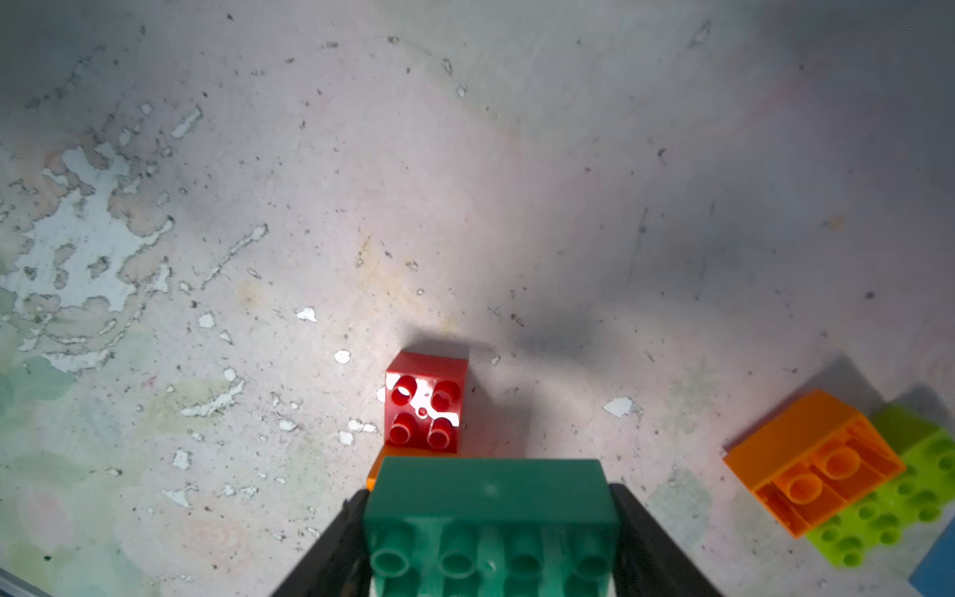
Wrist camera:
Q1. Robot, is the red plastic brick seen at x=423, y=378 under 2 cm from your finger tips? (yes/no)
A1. no

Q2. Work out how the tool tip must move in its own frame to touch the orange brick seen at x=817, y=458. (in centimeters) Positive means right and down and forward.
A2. +13.1, +2.0, +3.1

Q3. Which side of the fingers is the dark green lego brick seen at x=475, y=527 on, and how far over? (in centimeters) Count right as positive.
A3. -0.2

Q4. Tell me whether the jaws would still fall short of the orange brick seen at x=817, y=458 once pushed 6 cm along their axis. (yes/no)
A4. no

